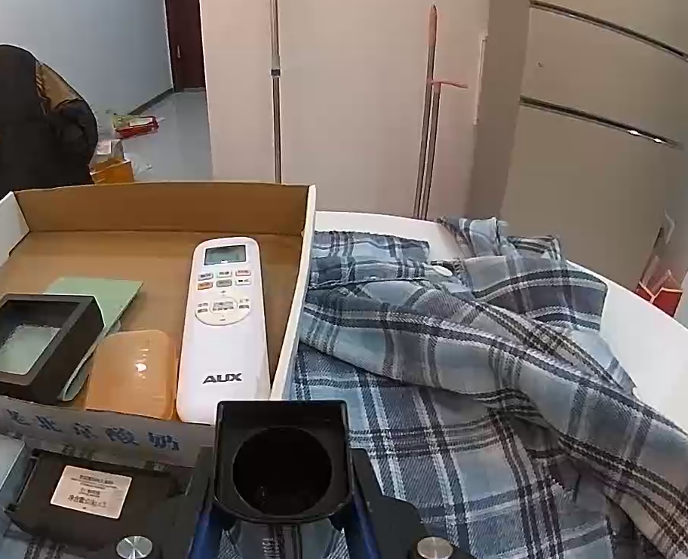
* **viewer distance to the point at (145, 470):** 16 cm
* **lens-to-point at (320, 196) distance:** 172 cm
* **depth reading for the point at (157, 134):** 291 cm
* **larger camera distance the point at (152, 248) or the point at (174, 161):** The point at (174, 161)
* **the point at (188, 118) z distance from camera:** 321 cm
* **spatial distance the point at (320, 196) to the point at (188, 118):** 204 cm
